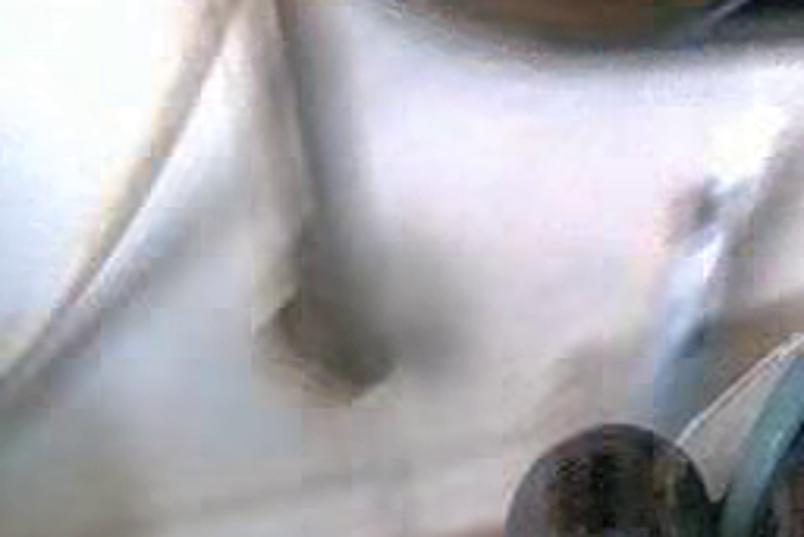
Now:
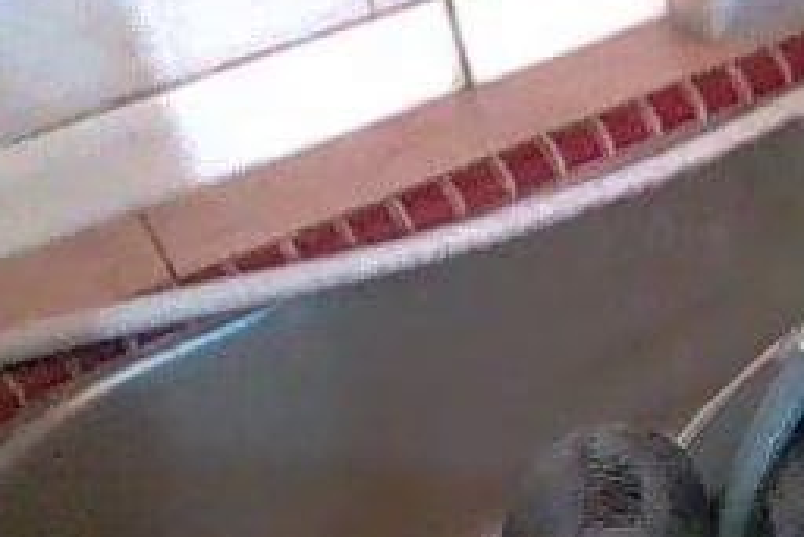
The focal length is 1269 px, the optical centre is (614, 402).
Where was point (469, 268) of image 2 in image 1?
out of view
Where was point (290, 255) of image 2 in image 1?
out of view
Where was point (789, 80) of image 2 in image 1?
out of view
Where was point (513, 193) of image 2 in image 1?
out of view
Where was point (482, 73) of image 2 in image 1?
[424, 532]
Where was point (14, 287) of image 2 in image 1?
out of view
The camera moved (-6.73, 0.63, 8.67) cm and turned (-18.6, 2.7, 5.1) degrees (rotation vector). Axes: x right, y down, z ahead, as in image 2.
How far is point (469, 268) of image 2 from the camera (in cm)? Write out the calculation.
In image 1: out of view, so can't triangulate
Estimated depth ≈ 41.2 cm
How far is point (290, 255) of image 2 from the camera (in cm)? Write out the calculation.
In image 1: out of view, so can't triangulate
Estimated depth ≈ 40.0 cm
